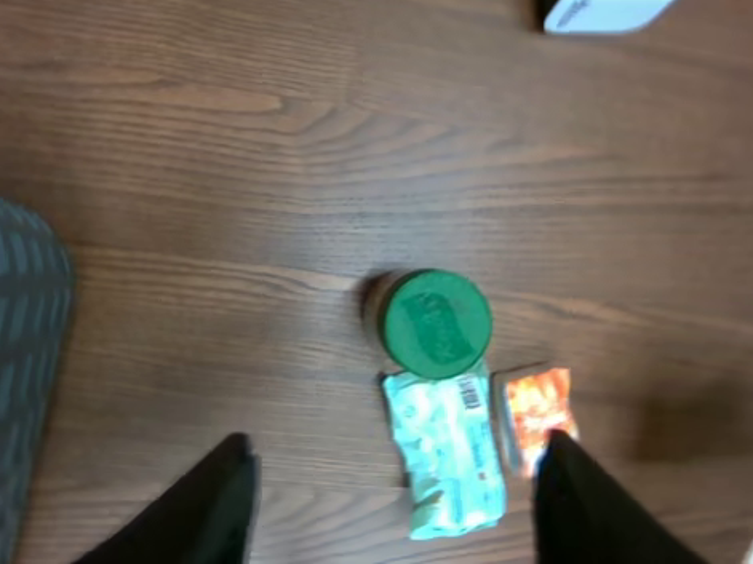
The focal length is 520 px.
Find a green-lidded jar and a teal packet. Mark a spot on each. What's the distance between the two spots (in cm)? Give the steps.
Green-lidded jar: at (426, 309), depth ~ 30.8 cm
Teal packet: at (445, 441), depth ~ 37.1 cm
Difference across the image ~ 10.1 cm
Depth difference = 37.1 - 30.8 = 6.3 cm
Distance = sqrt(difference across the image**2 + depth difference**2) = sqrt(10.1**2 + 6.3**2) = 11.9 cm
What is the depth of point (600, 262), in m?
0.416
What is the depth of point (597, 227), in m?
0.415
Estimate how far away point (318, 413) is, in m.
0.384
